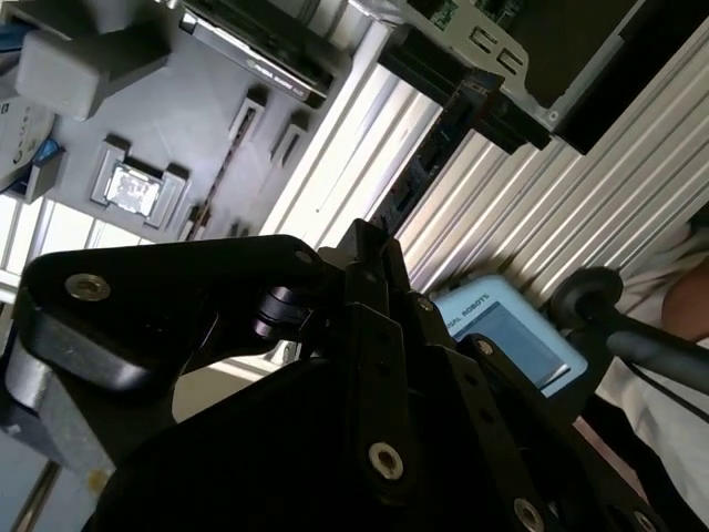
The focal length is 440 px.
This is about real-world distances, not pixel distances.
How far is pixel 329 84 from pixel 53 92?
6.12 inches

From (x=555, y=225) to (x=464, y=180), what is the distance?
4.39 inches

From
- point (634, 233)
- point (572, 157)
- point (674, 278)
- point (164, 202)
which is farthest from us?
point (674, 278)

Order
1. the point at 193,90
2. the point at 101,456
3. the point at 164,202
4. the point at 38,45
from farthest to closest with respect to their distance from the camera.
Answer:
1. the point at 164,202
2. the point at 193,90
3. the point at 38,45
4. the point at 101,456

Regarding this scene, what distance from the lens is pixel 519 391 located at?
0.101 m

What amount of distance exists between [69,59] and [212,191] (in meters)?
0.181

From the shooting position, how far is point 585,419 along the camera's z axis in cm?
82.5

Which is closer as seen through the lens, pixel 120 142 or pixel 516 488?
pixel 516 488

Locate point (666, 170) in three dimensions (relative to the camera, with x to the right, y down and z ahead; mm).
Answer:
(294, -89, 407)

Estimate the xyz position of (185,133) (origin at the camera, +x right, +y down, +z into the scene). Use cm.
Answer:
(-12.9, -10.1, 33.6)

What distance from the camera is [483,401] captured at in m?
0.083

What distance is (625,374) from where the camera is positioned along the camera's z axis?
2.284ft

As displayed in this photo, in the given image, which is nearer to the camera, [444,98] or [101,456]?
[101,456]

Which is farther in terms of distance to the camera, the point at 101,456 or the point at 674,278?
the point at 674,278

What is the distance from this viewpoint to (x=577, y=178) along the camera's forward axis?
15.90 inches

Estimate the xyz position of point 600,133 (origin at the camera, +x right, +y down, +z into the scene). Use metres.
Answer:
(0.113, -0.060, 0.199)

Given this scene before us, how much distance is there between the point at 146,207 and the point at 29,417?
1.003 feet

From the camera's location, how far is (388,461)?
0.063 m

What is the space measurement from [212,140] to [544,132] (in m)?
0.243

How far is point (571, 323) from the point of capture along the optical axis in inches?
19.36

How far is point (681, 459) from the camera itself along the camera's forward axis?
1.771ft

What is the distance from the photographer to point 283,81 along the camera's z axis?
0.259 meters

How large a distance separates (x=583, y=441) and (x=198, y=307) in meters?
0.083
